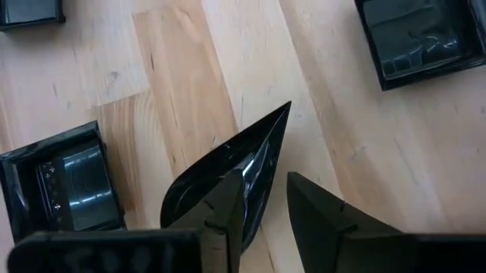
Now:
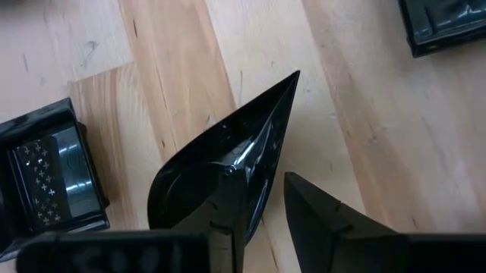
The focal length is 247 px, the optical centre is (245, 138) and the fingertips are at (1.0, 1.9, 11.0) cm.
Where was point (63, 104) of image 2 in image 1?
[90, 126]
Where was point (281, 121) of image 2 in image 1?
[276, 142]
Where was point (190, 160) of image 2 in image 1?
[199, 175]
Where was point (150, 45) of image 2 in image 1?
[165, 75]
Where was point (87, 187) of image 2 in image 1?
[106, 198]
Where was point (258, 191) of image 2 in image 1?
[256, 203]
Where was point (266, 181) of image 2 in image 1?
[263, 193]
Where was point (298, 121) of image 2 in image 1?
[291, 142]
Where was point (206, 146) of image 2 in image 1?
[213, 164]
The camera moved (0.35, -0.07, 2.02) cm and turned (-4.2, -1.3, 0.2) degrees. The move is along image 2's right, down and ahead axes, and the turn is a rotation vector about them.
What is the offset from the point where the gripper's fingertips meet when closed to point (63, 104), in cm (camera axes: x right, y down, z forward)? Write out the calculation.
In image 1: (90, 126)
Lens distortion: small
With the camera's turn undone = (90, 126) rotated by (4.2, 1.3, -0.2) degrees = (97, 109)
Shift in x = 97 - 63 = 34 px
Pixels from centre = 97 - 245 = -148 px
Depth = (focal length × move right - pixels from centre × move ahead) / shift = (247 × 0.35 - (-148) × 2.02) / 34 = (86.45 - (-298.96)) / 34 = 385.41 / 34 = 11.3 cm
Right of the camera = (x - centre x) × depth / focal length = (63 - 245) × 11.3 / 247 = -8.3 cm
Down from the camera = (y - centre y) × depth / focal length = (104 - 138) × 11.3 / 247 = -1.6 cm
Offset = (right, down, depth) - fingertips = (-8.3, -1.6, 11.3) - (1.0, 1.9, 11.0) = (-9.3, -3.5, 0.3) cm
Between the fingers? no
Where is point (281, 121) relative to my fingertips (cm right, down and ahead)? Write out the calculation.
In image 1: (276, 142)
Lens distortion: small
With the camera's turn undone = (276, 142) rotated by (4.2, 1.3, -0.2) degrees = (282, 124)
Shift in y = 124 - 121 = 3 px, too small to triangulate
Depth ≈ 10.6 cm
Right of the camera = (x - centre x) × depth / focal length = (281 - 245) × 10.6 / 247 = 1.5 cm
Down from the camera = (y - centre y) × depth / focal length = (121 - 138) × 10.6 / 247 = -0.7 cm
Offset = (right, down, depth) - fingertips = (1.5, -0.7, 10.6) - (1.0, 1.9, 11.0) = (0.5, -2.6, -0.4) cm
Between the fingers? no
